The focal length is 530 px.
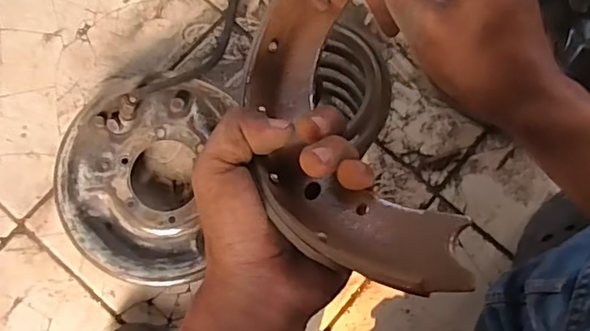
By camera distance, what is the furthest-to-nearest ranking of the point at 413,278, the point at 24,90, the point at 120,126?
the point at 24,90 → the point at 120,126 → the point at 413,278

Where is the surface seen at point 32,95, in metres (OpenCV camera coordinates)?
(-0.373, -0.102, 0.781)

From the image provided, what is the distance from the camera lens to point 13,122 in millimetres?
777

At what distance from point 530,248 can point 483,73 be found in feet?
1.611

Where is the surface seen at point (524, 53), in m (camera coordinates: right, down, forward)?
(0.114, -0.056, 0.252)

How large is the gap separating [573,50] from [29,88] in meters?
0.767

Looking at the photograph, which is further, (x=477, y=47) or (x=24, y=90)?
(x=24, y=90)

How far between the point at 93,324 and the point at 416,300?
1.410 feet

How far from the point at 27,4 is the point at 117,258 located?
1.325ft

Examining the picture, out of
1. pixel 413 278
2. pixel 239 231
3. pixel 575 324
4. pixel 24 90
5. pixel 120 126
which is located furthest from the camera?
pixel 24 90

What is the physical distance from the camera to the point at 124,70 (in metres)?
0.780

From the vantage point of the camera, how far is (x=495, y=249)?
2.335ft

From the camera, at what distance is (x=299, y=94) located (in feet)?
0.971

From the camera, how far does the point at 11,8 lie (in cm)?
79.9

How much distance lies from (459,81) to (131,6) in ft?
2.126

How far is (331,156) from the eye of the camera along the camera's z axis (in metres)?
0.244

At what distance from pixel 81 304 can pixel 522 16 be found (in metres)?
0.675

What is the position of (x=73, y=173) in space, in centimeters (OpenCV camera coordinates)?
(-28.5, 0.9, 71.0)

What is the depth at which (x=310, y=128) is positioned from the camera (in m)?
0.263

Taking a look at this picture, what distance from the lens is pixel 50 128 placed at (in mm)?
774

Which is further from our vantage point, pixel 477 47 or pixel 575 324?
pixel 575 324

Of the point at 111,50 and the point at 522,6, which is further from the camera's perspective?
the point at 111,50

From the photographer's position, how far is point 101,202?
71.0 cm
